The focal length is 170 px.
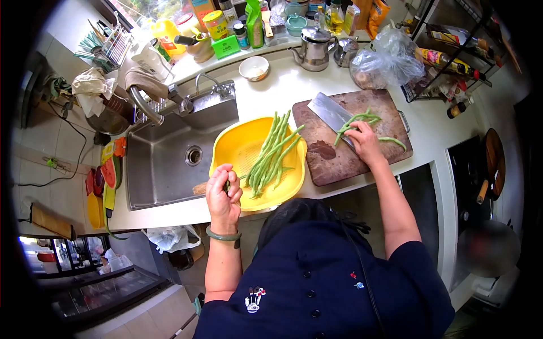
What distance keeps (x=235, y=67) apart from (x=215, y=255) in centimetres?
66.8

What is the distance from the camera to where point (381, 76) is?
516 millimetres

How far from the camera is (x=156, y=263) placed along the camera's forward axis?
4.183 ft

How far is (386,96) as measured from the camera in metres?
0.531

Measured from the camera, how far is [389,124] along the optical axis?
20.29 inches

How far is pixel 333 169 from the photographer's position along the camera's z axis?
19.96 inches

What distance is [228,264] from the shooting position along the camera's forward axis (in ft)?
0.990

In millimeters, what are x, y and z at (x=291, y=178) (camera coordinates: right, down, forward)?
(45, 47, 541)

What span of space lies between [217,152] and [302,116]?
29.4cm

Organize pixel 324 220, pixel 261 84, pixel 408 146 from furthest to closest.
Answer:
pixel 261 84, pixel 408 146, pixel 324 220

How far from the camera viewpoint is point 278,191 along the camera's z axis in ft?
1.756

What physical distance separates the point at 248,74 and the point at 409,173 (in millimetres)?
983

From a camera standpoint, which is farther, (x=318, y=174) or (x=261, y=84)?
(x=261, y=84)

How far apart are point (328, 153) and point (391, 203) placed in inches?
9.64

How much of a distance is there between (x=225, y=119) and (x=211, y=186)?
669 millimetres

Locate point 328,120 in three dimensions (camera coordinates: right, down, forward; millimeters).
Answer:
(166, -137, 529)

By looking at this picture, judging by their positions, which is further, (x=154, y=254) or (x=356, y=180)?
(x=154, y=254)

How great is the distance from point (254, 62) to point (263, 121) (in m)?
0.241

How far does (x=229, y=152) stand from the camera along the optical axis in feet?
1.823

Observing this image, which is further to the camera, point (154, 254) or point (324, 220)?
point (154, 254)

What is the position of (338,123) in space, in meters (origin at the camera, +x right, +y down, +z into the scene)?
(0.196, -0.127, 0.522)

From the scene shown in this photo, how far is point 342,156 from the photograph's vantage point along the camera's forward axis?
0.513 m

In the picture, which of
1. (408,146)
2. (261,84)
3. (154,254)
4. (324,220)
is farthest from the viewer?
(154,254)
